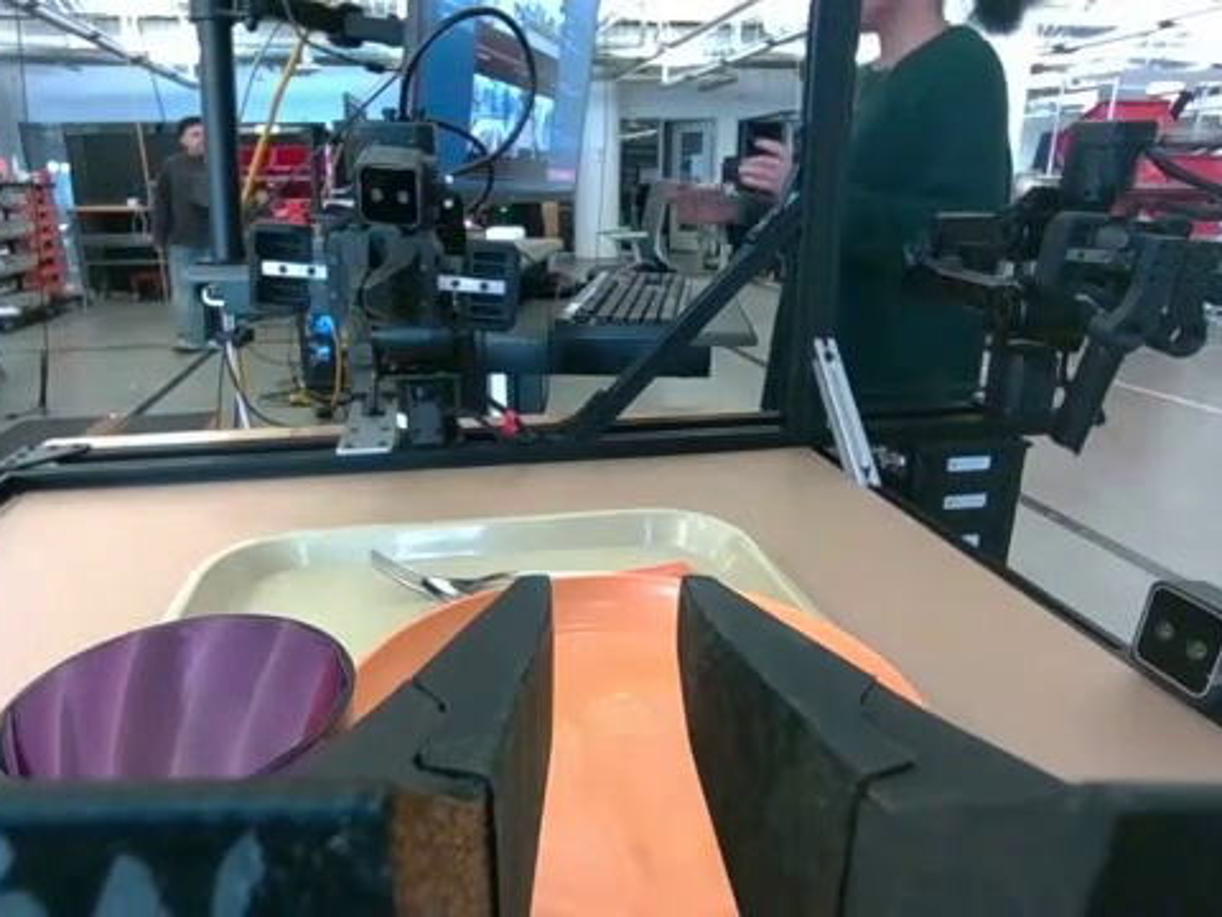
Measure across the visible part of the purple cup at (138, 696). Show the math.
True size ≈ 8.4 cm
Endpoints: (16, 696), (350, 696)
Apparent size = 350 - 16 = 334 px
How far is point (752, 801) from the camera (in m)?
0.078
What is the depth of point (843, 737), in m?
0.065
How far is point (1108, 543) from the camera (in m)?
2.375
